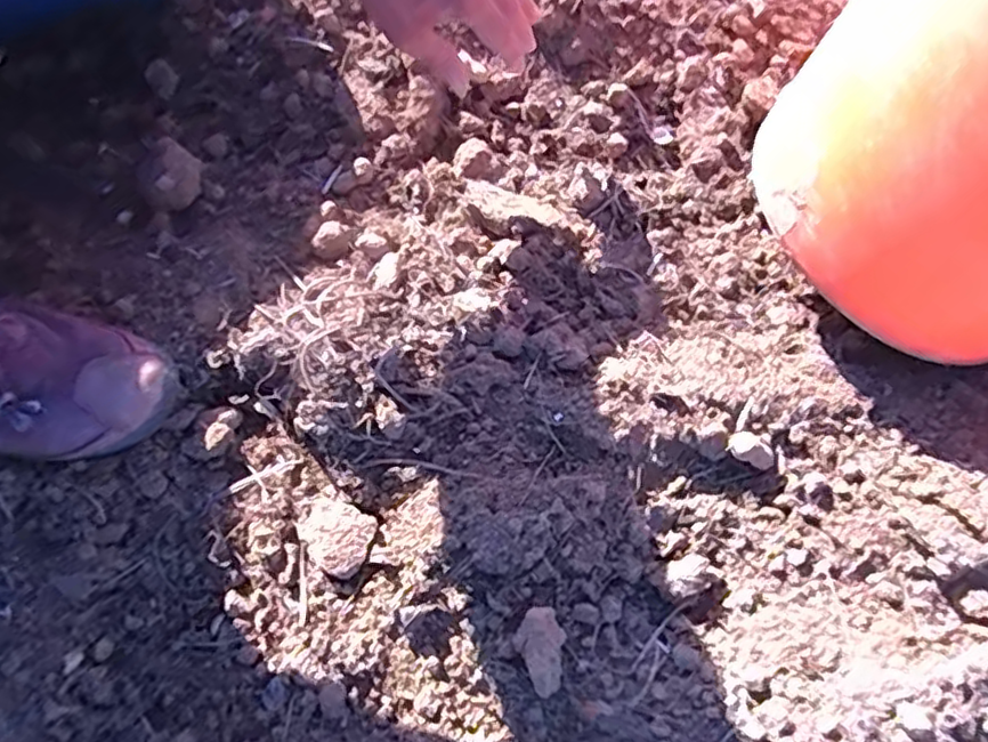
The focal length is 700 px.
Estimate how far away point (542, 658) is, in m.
0.387
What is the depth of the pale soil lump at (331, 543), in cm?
42.5
